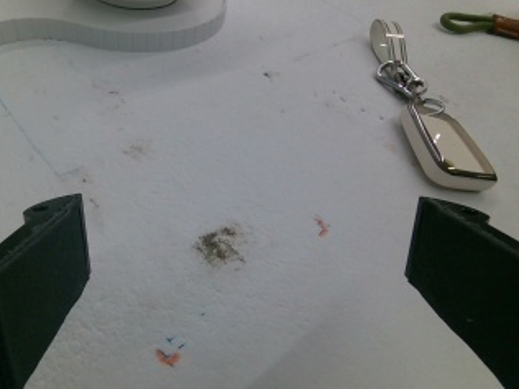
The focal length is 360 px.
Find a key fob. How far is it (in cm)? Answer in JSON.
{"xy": [452, 160], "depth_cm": 21.1}
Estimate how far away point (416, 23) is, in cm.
38.3
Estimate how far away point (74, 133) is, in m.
0.203
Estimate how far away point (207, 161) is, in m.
0.204
